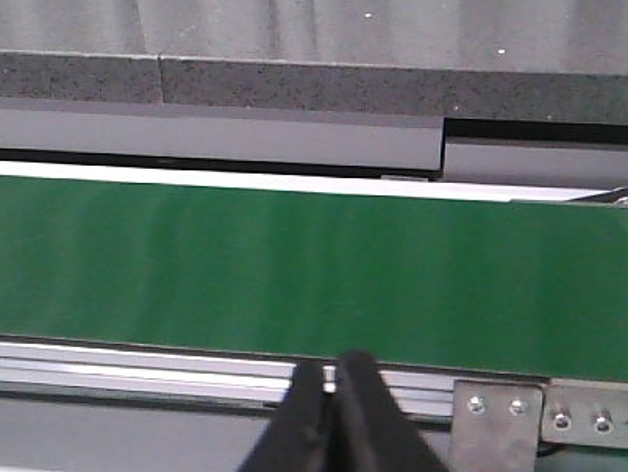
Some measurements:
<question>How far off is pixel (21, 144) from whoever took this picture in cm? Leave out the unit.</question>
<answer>65.8</answer>
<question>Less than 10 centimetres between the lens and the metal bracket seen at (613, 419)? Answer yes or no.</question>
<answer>no</answer>
